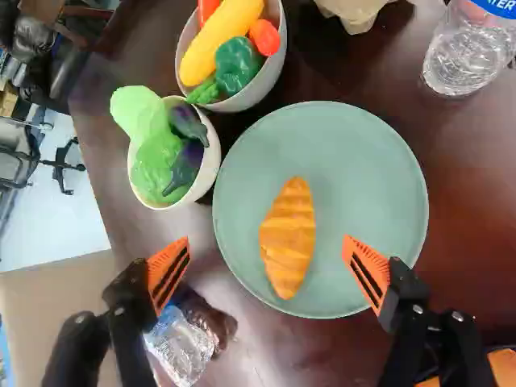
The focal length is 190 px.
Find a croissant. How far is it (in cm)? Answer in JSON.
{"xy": [287, 229], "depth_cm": 20.8}
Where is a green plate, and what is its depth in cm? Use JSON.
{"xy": [363, 173], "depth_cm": 21.0}
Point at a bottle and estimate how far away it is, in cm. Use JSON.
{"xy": [472, 47], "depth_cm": 13.5}
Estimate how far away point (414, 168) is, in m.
0.183
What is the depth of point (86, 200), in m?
1.992
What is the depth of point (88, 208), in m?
1.966
